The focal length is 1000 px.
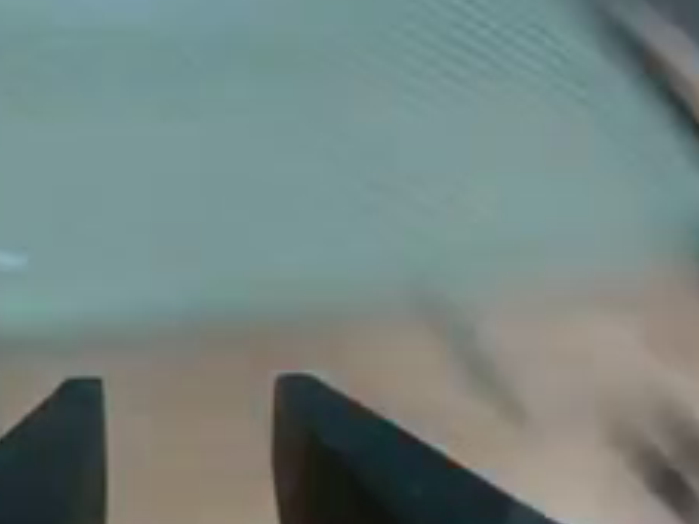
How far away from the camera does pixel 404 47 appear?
0.379 m

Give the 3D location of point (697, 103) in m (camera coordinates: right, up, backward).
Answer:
(0.248, 0.118, -0.812)

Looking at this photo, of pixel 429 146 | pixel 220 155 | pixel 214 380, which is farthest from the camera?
pixel 214 380

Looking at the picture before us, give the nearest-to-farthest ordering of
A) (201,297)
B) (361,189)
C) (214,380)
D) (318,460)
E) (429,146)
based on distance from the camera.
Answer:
1. (318,460)
2. (201,297)
3. (361,189)
4. (429,146)
5. (214,380)

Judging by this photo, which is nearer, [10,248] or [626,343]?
[10,248]

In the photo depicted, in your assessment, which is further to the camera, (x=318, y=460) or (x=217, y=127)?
(x=217, y=127)

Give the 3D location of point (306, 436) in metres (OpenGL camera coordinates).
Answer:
(-0.004, -0.016, -0.093)

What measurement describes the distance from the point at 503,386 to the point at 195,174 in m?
0.271

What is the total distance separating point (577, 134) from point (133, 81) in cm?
18.4

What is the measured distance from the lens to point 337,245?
29.3cm

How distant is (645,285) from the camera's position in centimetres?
63.0

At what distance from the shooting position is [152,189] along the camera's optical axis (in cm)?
26.7

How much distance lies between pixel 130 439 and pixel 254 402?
62 millimetres

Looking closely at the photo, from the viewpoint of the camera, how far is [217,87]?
0.308 meters

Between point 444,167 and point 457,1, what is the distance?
108mm

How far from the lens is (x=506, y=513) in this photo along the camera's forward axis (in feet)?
0.255

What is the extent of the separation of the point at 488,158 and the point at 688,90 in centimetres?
51.4

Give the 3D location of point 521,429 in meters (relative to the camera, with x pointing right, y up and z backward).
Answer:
(0.076, -0.078, -0.498)

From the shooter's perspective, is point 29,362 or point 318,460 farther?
point 29,362

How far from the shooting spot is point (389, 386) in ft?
1.542

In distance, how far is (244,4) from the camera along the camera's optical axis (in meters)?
0.344

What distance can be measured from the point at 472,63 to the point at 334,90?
0.079 metres

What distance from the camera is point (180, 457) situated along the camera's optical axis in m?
0.384
